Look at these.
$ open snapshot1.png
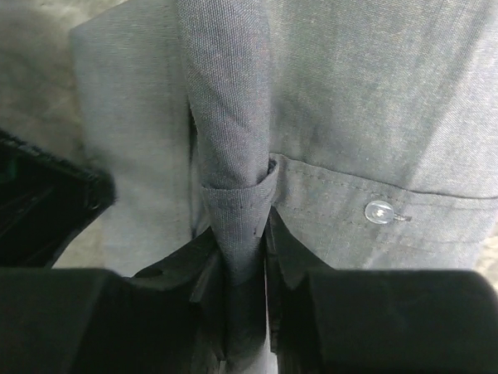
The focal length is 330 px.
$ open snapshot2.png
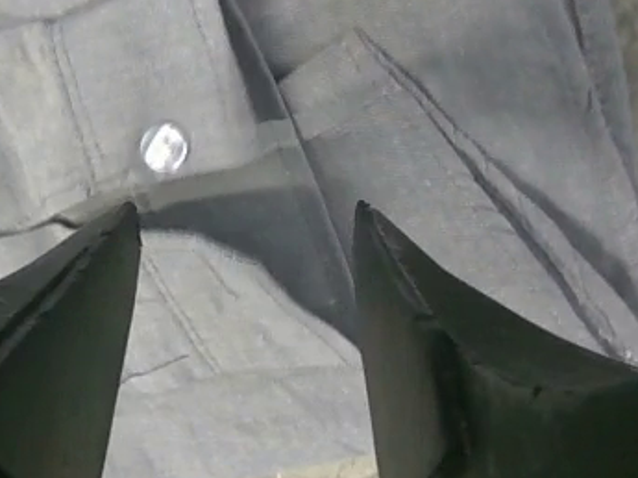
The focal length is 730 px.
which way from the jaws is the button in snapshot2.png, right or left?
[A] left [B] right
A
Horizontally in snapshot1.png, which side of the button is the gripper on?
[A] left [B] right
A
